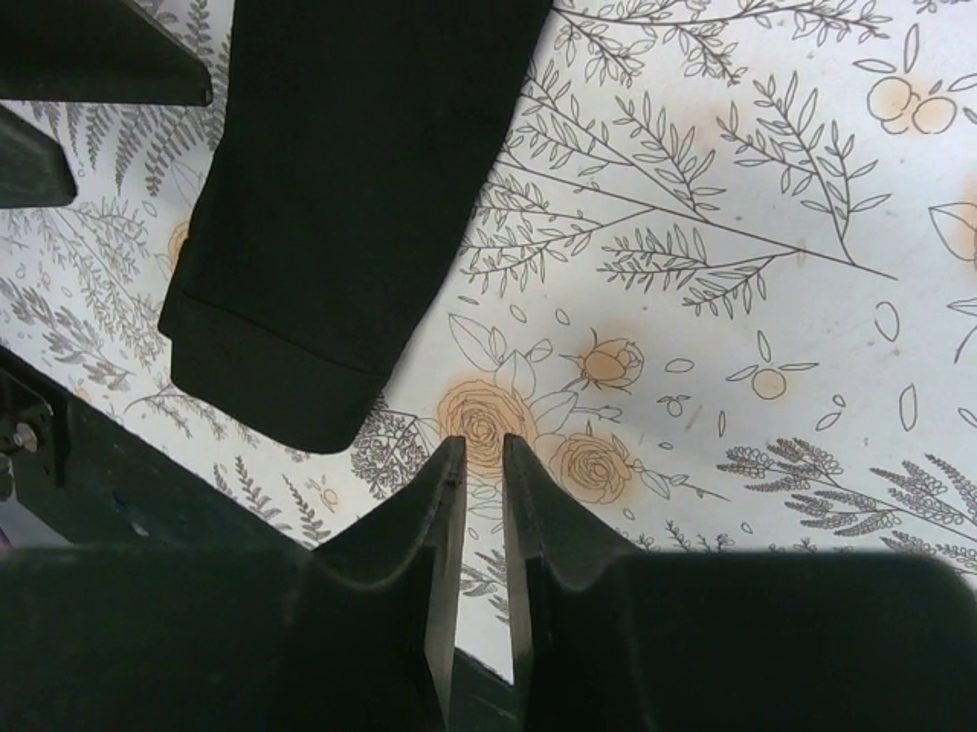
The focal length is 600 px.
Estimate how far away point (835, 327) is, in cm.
16.1
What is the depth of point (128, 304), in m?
0.291
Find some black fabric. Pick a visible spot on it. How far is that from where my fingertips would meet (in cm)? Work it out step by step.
Where the fingertips would meet: at (483, 449), depth ≈ 14.9 cm
Black fabric: at (371, 107), depth ≈ 18.1 cm
Forward = object depth − fingertip depth = 18.1 − 14.9 = 3.2 cm
Right of the fingertips ≈ -3.4 cm
Down from the fingertips ≈ -9.9 cm
Distance = √(forward² + right² + down²) = √(3.2² + (-3.4)² + (-9.9)²) = 10.9 cm
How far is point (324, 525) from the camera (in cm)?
27.8
